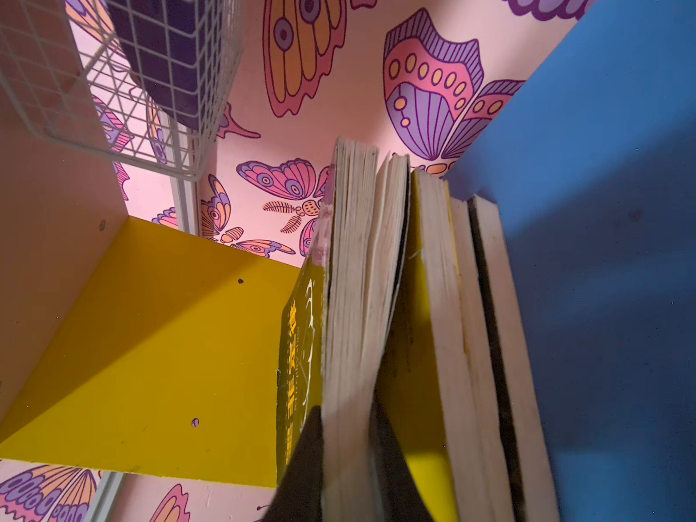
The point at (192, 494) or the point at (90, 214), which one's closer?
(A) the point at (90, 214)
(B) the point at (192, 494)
A

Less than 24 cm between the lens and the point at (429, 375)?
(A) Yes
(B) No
A

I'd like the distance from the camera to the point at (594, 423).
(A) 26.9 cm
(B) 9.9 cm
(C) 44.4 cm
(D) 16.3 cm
B

